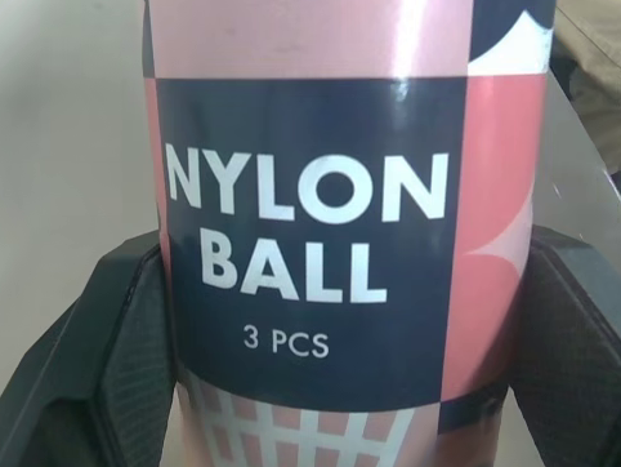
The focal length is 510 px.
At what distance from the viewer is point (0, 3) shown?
0.243 m

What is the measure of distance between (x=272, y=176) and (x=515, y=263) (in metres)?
0.036

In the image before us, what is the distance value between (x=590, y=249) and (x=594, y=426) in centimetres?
2.4

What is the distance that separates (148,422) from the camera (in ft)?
0.236

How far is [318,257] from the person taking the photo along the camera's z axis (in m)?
0.062

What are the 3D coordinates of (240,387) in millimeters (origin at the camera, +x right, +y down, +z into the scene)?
(-10, 21, 71)

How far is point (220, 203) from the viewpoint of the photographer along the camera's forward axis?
64 mm

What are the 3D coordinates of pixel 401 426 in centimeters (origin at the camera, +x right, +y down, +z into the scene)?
(1.2, 2.6, 6.9)

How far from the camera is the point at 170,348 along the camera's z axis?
0.267 feet

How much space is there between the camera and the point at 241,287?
0.216 feet

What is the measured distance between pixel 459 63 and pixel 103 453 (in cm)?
6.3

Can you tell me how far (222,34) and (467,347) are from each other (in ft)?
0.169

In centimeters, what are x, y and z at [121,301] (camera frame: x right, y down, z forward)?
(-2.5, 0.9, 6.7)

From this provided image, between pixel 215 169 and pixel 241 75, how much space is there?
0.012 m

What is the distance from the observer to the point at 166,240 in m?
0.074

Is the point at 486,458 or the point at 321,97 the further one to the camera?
the point at 486,458

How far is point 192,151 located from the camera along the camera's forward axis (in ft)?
0.214

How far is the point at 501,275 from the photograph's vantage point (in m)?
0.070

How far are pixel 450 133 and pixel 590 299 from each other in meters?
0.028
